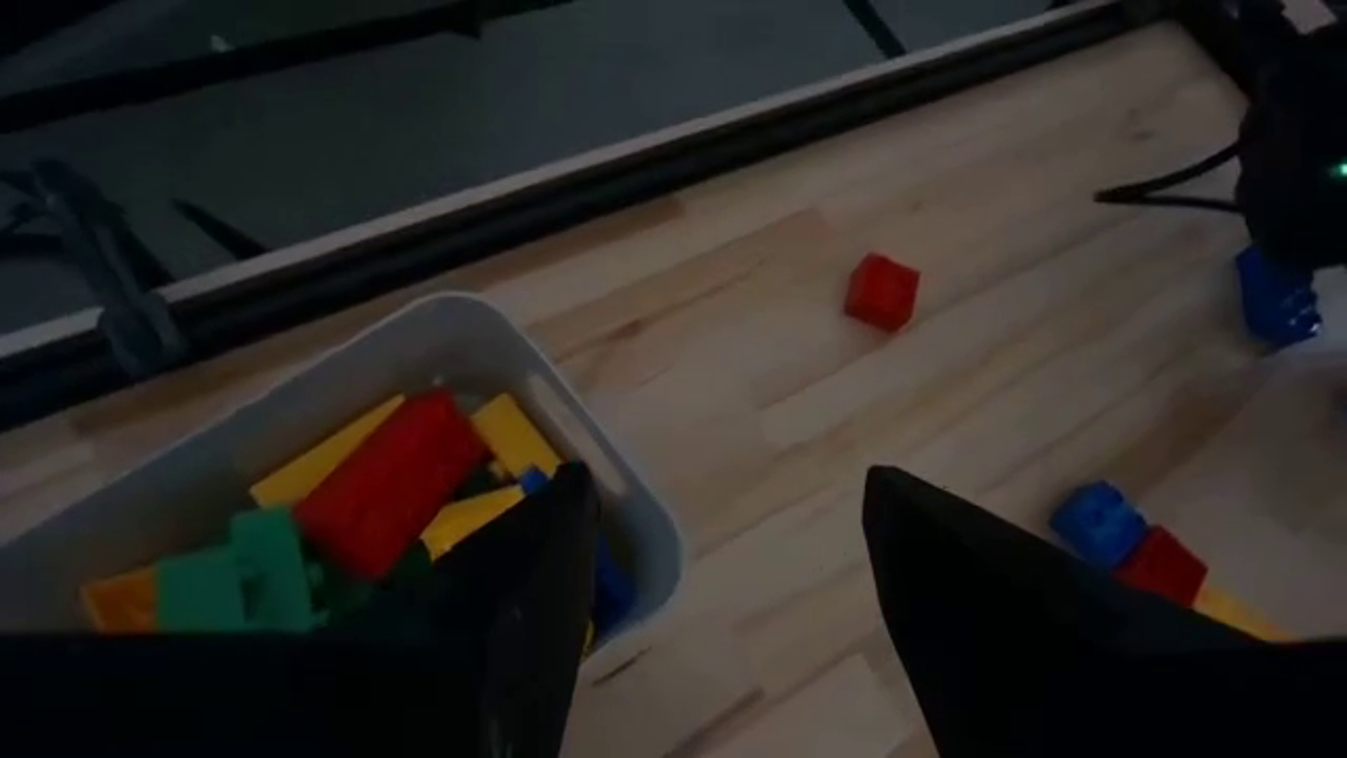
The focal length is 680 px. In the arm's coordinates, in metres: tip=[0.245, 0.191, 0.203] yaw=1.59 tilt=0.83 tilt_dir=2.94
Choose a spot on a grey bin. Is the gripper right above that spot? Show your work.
Grey bin: at (447, 344)
Where the gripper would land: (611, 618)
Error right in the image ≈ -0.069 m
Error up in the image ≈ 0.100 m
Image right, in the arm's axes = (cos(yaw), sin(yaw)) = (cos(1.59), sin(1.59)) = (-0.019, 1.000)
Image up, in the arm's axes = (-sin(yaw), cos(yaw)) = (-1.000, -0.019)
Move = error right × image right + error up × image up = -0.069 × (-0.019, 1.000) + 0.100 × (-1.000, -0.019) = (-0.099, -0.071) m
Goal = tip + move = (0.245, 0.191) + (-0.099, -0.071) = (0.146, 0.120) m
Length of the move = √((-0.099)² + (-0.071)²) = 0.122 m
Lined up (within 0.02 m)? 0.122 ≥ 0.02, so no
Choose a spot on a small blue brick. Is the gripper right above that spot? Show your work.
Small blue brick: at (1097, 523)
Where the gripper would land: (611, 618)
Error right in the image ≈ 0.248 m
Error up in the image ≈ 0.057 m
Image right, in the arm's axes = (cos(yaw), sin(yaw)) = (cos(1.59), sin(1.59)) = (-0.019, 1.000)
Image up, in the arm's axes = (-sin(yaw), cos(yaw)) = (-1.000, -0.019)
Move = error right × image right + error up × image up = 0.248 × (-0.019, 1.000) + 0.057 × (-1.000, -0.019) = (-0.062, 0.247) m
Goal = tip + move = (0.245, 0.191) + (-0.062, 0.247) = (0.183, 0.438) m
Length of the move = √((-0.062)² + 0.247²) = 0.255 m
Lined up (within 0.02 m)? 0.255 ≥ 0.02, so no
